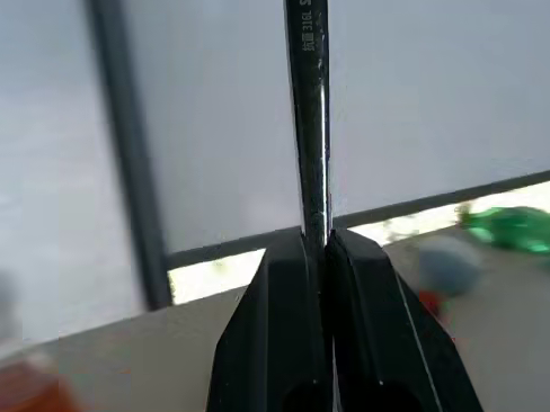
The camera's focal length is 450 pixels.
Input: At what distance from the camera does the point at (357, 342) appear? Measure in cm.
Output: The range from the camera to the point at (357, 342) is 6.4 cm.
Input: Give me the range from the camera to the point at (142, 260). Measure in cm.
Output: Measured from the camera, the point at (142, 260) is 78.3 cm away.
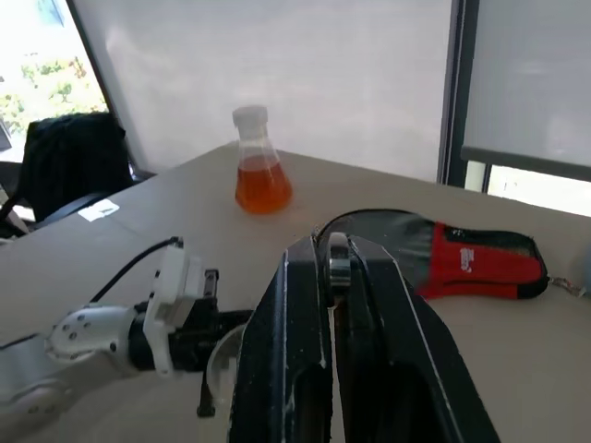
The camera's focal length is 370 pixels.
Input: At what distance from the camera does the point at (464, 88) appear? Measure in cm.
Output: The range from the camera to the point at (464, 88) is 72.7 cm.
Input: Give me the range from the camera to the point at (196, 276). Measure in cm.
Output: Measured from the camera, the point at (196, 276) is 28.9 cm away.
